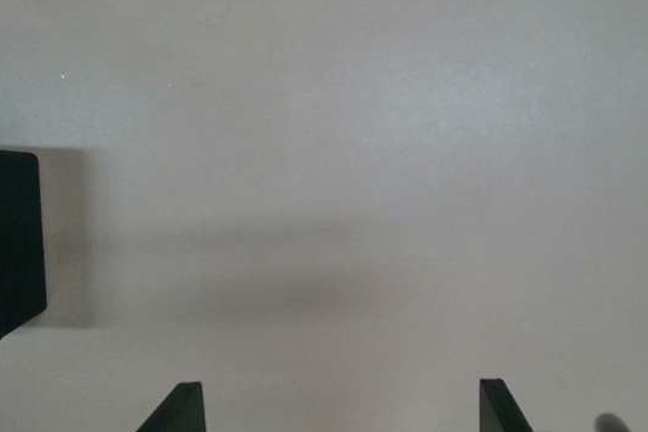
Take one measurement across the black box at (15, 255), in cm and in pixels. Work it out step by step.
Physical size ≈ 22.3 cm
Edge pixels: (15, 151), (15, 328)
Size in pixels = 328 − 151 = 177 px
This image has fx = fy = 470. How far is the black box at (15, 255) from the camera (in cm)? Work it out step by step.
Depth = focal length × physical size / size in pixels = 470 × 22.3 / 177 = 59.2 cm
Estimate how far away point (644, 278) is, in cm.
64.2
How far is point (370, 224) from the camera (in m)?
0.637
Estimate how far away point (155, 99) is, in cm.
61.8
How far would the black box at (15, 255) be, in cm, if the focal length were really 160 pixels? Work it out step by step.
Depth = focal length × physical size / size in pixels = 160 × 22.3 / 177 = 20.2 cm
